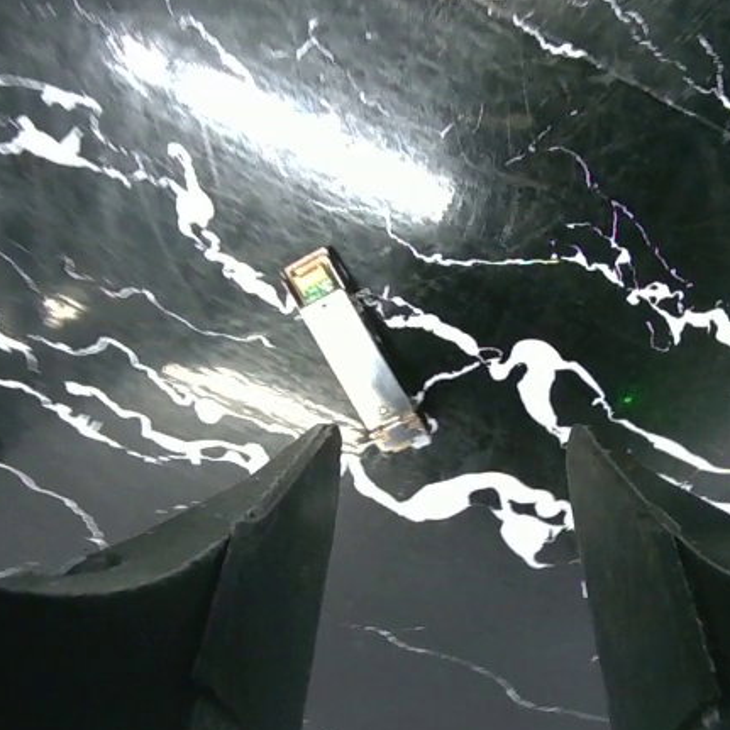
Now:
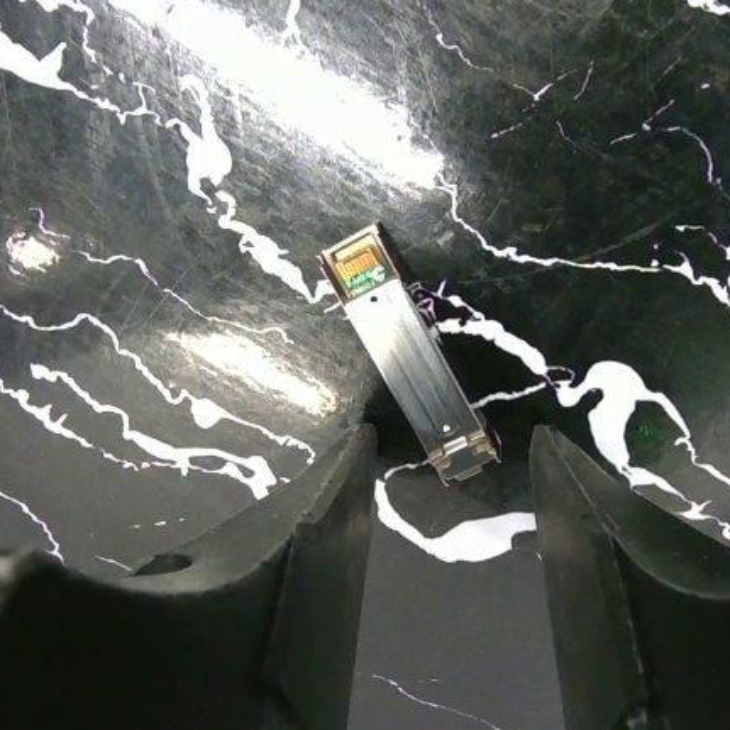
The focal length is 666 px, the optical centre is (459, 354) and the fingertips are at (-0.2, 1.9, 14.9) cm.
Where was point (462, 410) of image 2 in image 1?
[396, 394]
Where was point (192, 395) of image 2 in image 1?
[196, 397]
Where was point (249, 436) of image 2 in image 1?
[245, 427]
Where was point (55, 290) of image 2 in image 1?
[83, 321]
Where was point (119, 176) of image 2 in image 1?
[127, 227]
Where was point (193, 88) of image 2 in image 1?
[178, 153]
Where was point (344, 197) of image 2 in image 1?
[302, 227]
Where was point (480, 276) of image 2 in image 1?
[415, 280]
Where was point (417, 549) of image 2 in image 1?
[390, 512]
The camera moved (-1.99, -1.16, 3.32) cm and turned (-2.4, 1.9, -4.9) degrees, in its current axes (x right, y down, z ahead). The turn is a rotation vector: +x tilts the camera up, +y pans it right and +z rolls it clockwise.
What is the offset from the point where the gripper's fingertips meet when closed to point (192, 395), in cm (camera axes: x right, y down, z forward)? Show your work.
Match in image 1: (196, 397)
Lens distortion: small
With the camera's turn undone = (196, 397) rotated by (2.4, -1.9, 4.9) degrees = (169, 346)
Parallax in y = 346 − 395 = -49 px
Pixels from centre = 346 − 354 = -8 px
Depth = (focal length × move down − pixels from centre × move ahead) ÷ parallax = (666 × (-1.16) − (-8) × 3.32) ÷ (-49) = (-772.56 − (-26.56)) ÷ (-49) = -746 ÷ (-49) = 15.2 cm
Right of the camera = (x − centre x) × depth ÷ focal length = (192 − 459) × 15.2 ÷ 666 = -6.1 cm
Down from the camera = (y − centre y) × depth ÷ focal length = (395 − 354) × 15.2 ÷ 666 = 0.9 cm
Offset = (right, down, depth) − fingertips = (-6.1, 0.9, 15.2) − (-0.2, 1.9, 14.9) = (-5.9, -1.0, 0.3) cm
Between the fingers? no
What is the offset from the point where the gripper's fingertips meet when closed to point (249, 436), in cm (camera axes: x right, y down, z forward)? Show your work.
Match in image 1: (245, 427)
Lens distortion: small
With the camera's turn undone = (245, 427) rotated by (2.4, -1.9, 4.9) degrees = (217, 380)
Parallax in y = 380 − 436 = -56 px
Pixels from centre = 380 − 354 = 26 px
Depth = (focal length × move down − pixels from centre × move ahead) ÷ parallax = (666 × (-1.16) − 26 × 3.32) ÷ (-56) = (-772.56 − 86.32) ÷ (-56) = -858.88 ÷ (-56) = 15.3 cm
Right of the camera = (x − centre x) × depth ÷ focal length = (249 − 459) × 15.3 ÷ 666 = -4.8 cm
Down from the camera = (y − centre y) × depth ÷ focal length = (436 − 354) × 15.3 ÷ 666 = 1.9 cm
Offset = (right, down, depth) − fingertips = (-4.8, 1.9, 15.3) − (-0.2, 1.9, 14.9) = (-4.6, 0.0, 0.4) cm
Between the fingers? maybe
